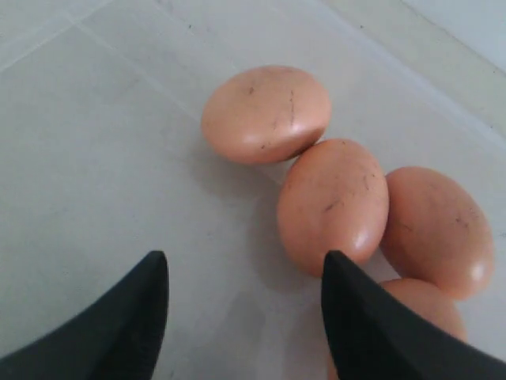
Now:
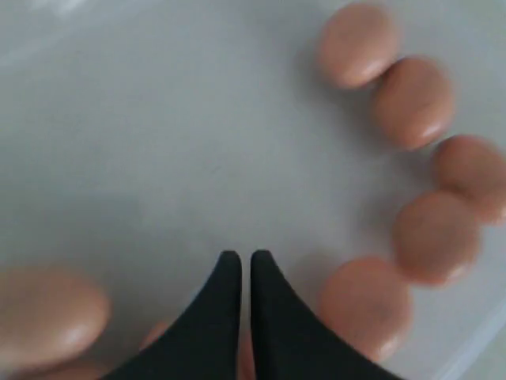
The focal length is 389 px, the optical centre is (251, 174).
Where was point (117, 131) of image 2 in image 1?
out of view
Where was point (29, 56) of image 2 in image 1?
out of view
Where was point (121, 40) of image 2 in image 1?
out of view
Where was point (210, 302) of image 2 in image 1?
on the gripper
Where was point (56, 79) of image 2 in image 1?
out of view
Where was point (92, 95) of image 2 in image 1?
out of view
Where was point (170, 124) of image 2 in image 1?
[22, 313]
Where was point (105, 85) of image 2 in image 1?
out of view
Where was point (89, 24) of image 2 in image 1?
out of view
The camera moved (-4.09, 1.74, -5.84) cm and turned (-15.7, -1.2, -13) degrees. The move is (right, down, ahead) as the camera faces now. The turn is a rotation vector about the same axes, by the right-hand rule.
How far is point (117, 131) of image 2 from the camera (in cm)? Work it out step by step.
In image 1: out of view, so can't triangulate
Estimated depth ≈ 19.8 cm
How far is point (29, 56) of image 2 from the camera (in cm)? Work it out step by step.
In image 1: out of view, so can't triangulate
Estimated depth ≈ 19.2 cm
